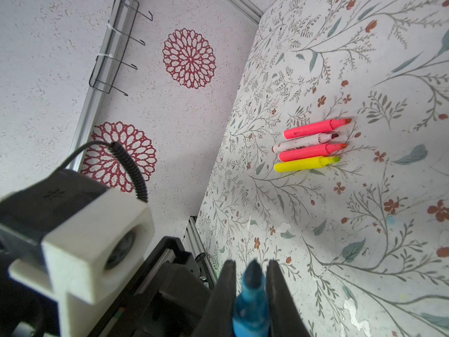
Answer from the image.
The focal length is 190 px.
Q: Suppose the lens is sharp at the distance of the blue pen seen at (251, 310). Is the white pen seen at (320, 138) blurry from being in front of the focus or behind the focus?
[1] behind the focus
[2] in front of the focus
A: 1
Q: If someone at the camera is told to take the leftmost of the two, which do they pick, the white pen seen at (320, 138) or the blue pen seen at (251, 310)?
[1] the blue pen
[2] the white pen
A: 1
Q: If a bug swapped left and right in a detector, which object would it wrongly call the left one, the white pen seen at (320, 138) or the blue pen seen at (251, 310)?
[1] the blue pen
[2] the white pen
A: 2
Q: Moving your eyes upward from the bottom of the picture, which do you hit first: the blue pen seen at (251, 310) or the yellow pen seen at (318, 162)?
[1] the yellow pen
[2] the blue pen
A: 2
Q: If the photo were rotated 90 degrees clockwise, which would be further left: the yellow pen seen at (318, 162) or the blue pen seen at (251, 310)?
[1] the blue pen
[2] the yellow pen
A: 1
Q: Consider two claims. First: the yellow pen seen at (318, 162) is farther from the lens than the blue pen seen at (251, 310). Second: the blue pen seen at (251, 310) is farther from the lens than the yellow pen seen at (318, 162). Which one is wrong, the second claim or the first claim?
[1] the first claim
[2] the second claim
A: 2
